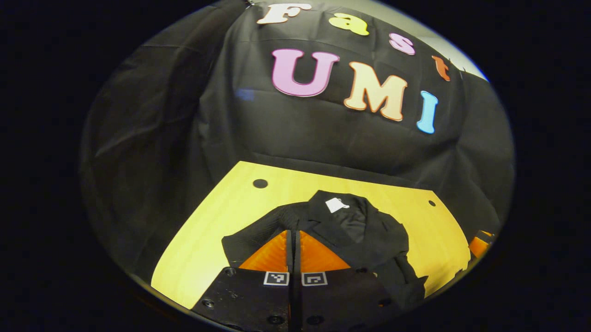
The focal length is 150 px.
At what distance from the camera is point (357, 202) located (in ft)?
1.477

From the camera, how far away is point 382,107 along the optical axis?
22.70 inches

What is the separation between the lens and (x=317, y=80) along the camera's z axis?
55.8cm

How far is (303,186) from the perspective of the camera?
19.60 inches

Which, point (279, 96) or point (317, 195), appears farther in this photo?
point (279, 96)

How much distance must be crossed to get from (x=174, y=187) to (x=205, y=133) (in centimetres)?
35.1

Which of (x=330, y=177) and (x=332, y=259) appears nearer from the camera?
(x=332, y=259)

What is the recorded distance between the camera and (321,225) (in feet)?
1.131

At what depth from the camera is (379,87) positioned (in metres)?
0.519

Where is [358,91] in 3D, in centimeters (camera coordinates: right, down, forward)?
(29.5, -41.0, 55.7)

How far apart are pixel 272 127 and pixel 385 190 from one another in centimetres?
64.5

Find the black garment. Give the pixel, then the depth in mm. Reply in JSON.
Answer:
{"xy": [355, 230], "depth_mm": 335}

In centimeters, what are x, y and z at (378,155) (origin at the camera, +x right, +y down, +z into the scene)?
(46.7, -7.8, 72.3)

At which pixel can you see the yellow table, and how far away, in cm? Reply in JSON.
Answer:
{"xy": [221, 217], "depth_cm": 31.3}

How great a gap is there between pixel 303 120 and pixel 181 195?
0.760 meters

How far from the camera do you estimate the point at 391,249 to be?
0.819 feet

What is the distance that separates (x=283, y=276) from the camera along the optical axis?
0.059m

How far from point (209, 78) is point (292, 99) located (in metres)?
0.446

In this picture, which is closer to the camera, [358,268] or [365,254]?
[358,268]
